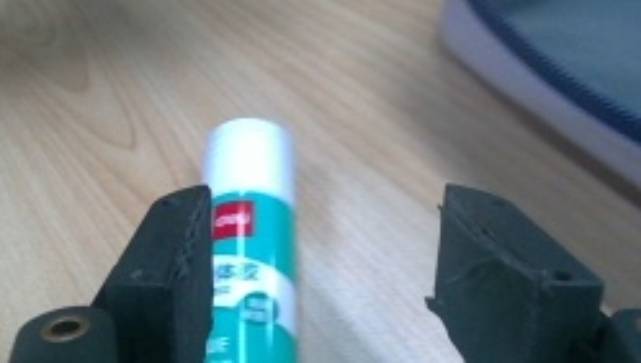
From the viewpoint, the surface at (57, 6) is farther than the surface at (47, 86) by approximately 3.5 cm.
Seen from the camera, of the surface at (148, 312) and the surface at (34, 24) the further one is the surface at (34, 24).
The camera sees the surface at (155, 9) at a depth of 23.2 cm.
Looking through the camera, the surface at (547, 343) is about 7.3 cm away.
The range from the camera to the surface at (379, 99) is 19.1 cm.
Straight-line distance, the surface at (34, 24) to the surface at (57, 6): 1.4 cm.
